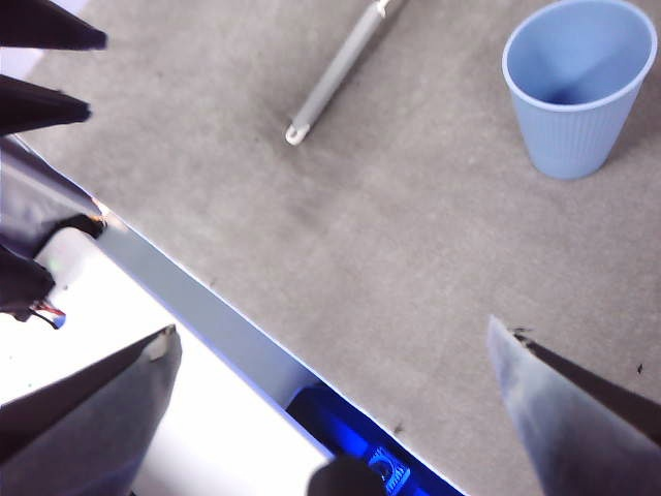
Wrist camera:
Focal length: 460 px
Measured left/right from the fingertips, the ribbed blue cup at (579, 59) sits 16.0 cm right.
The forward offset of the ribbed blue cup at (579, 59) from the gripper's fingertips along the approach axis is 21.7 cm.
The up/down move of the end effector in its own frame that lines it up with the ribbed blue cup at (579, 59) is 7.6 cm up.
